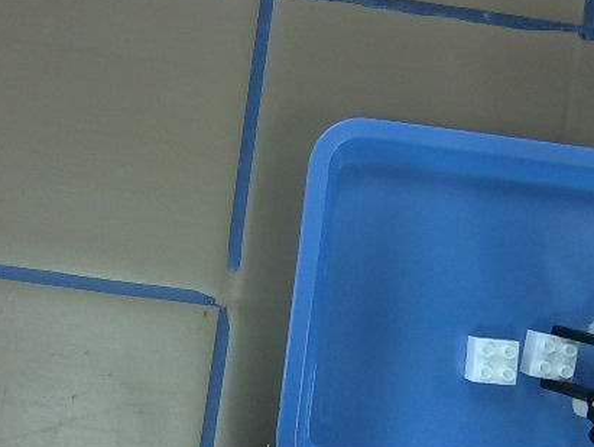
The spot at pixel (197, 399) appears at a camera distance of 0.472 m.
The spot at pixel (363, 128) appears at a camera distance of 0.448 m.
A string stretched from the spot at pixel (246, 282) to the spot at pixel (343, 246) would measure 0.075 m.
